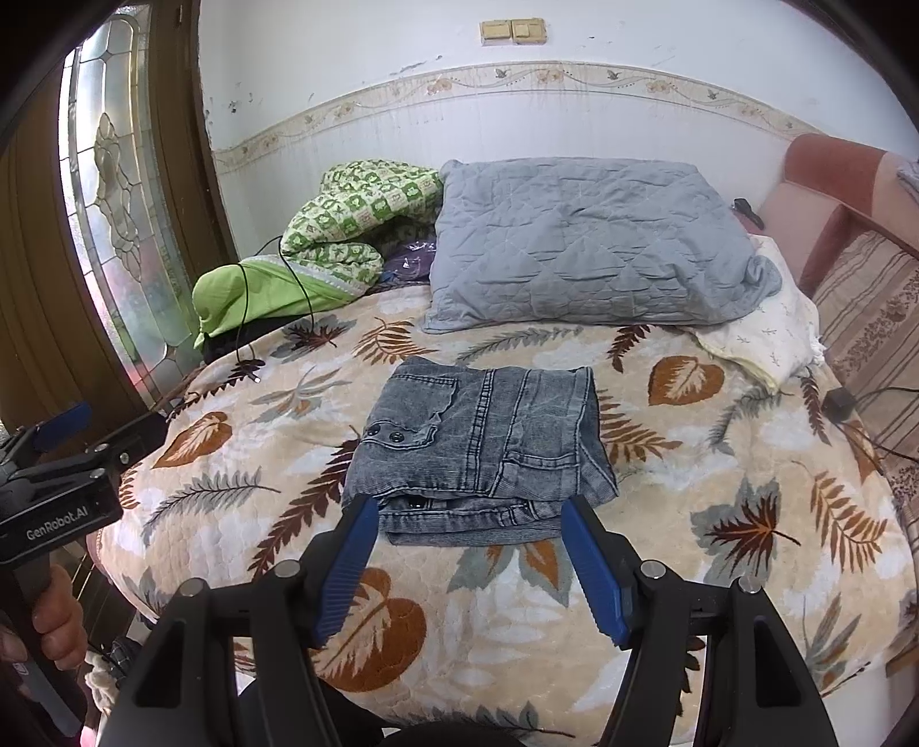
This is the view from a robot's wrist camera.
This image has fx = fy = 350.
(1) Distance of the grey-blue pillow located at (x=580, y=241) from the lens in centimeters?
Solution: around 52.2 cm
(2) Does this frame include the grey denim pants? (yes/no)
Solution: yes
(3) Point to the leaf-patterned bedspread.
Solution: (x=659, y=522)
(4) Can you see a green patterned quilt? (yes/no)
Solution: yes
